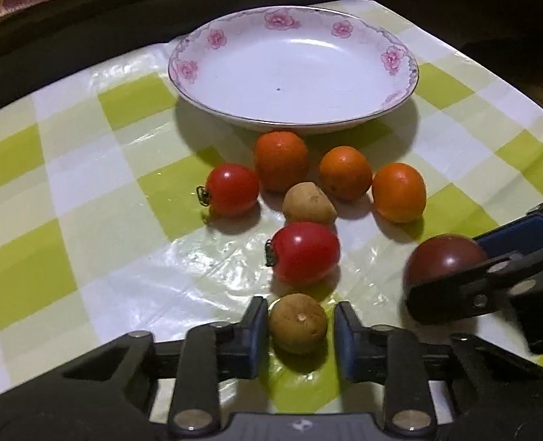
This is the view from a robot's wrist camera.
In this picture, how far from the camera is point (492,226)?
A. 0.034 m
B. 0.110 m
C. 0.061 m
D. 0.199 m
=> D.
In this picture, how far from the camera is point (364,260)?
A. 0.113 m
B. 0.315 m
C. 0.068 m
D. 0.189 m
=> D.
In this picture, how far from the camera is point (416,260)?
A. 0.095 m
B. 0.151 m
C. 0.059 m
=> B.
